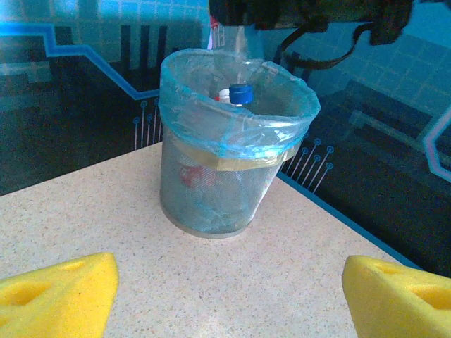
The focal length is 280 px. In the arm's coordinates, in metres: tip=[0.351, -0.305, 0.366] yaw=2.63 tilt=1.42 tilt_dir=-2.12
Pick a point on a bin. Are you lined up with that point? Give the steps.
Bin: pixel (211, 183)
Spot straight below the gripper: below the image
Error right in the image ≈ 0.021 m
Error up in the image ≈ 0.286 m
Image right, in the arm's axes = (cos(yaw), sin(yaw)) = (cos(2.63), sin(2.63)) = (-0.872, 0.490)
Image up, in the arm's axes = (-sin(yaw), cos(yaw)) = (-0.490, -0.872)
Move = error right × image right + error up × image up = 0.021 × (-0.872, 0.490) + 0.286 × (-0.490, -0.872) = (-0.158, -0.239) m
Goal = tip + move = (0.351, -0.305) + (-0.158, -0.239) = (0.193, -0.544) m
Distance to move = √((-0.158)² + (-0.239)²) = 0.287 m
Lined up (within 0.02 m)? 0.287 ≥ 0.02, so no
